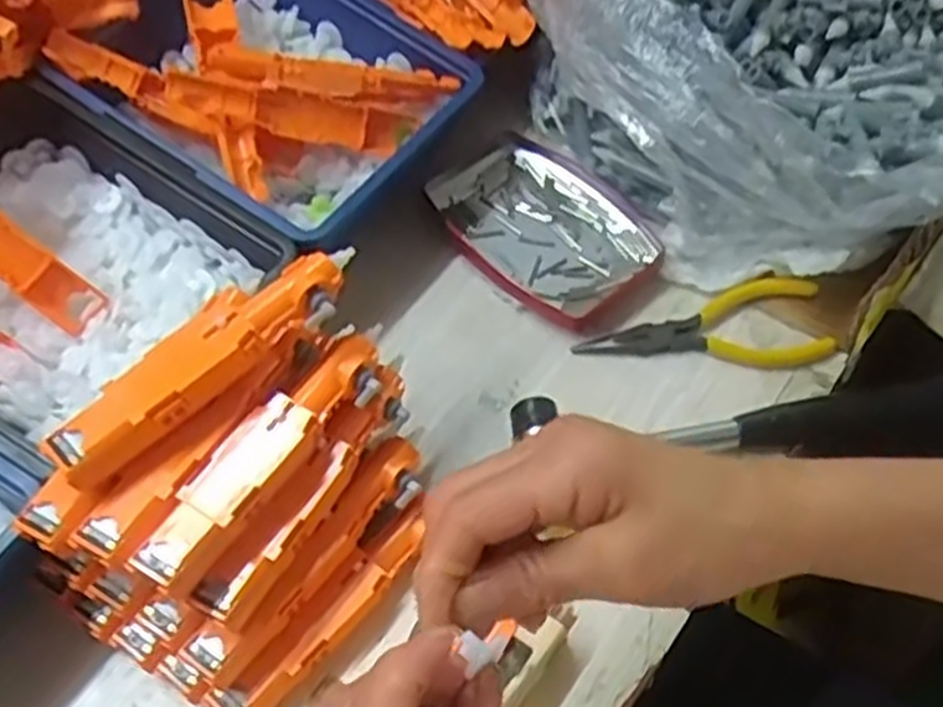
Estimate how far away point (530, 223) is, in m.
0.465
